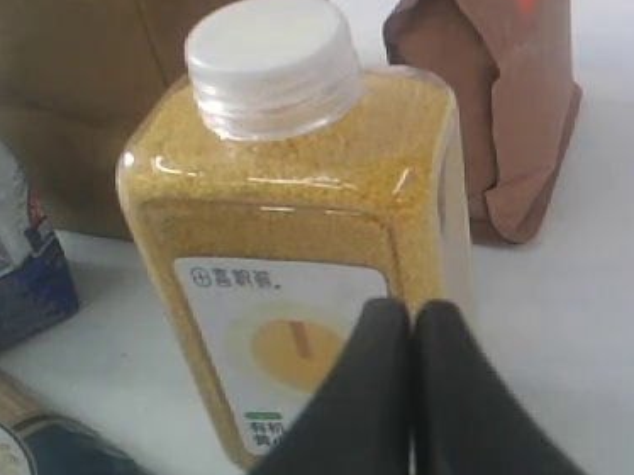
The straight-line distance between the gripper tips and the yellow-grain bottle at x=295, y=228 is nine centimetres.
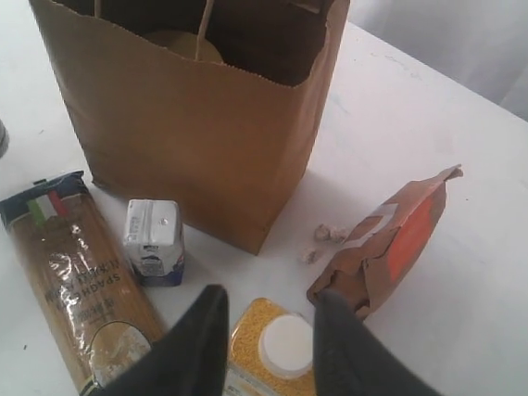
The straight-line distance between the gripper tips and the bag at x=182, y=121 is twenty-four centimetres.
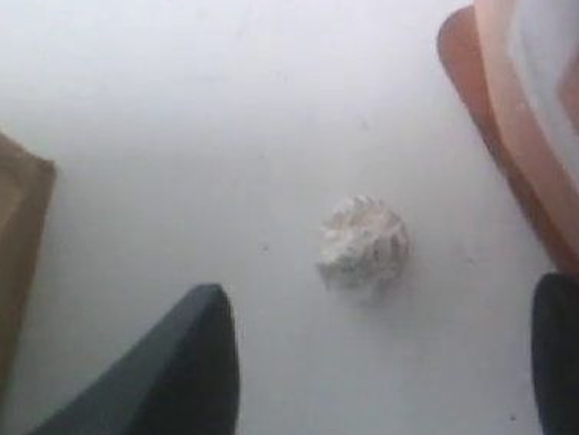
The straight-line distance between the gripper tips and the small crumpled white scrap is three centimetres.
